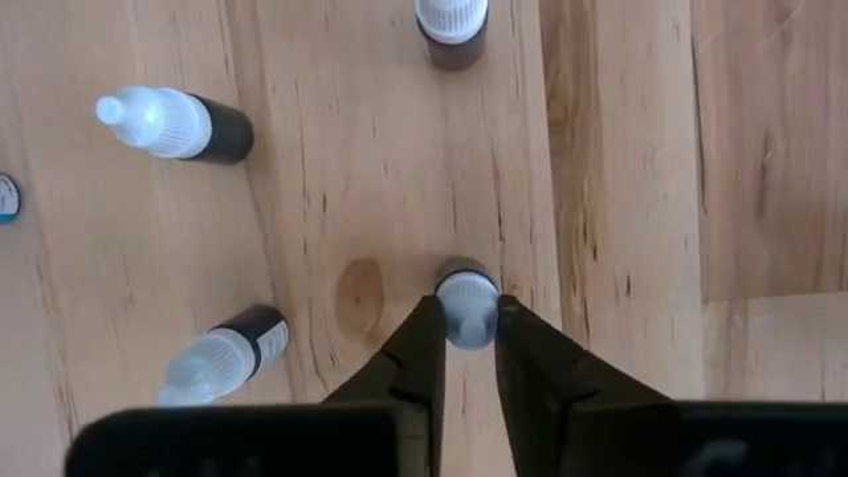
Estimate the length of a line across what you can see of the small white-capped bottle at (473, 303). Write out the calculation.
Real size ≈ 1.3 cm
Endpoints: (441, 303), (497, 303)
Size in pixels = 497 − 441 = 56 px
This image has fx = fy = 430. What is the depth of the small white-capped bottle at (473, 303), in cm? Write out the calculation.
Distance from the camera = focal length × real size / size in pixels = 430 × 1.3 / 56 = 10.0 cm
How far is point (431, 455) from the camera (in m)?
0.067
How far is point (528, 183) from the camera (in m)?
0.135
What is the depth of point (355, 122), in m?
0.137
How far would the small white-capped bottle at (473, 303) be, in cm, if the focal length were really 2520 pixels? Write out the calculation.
Distance from the camera = focal length × real size / size in pixels = 2520 × 1.3 / 56 = 58.5 cm
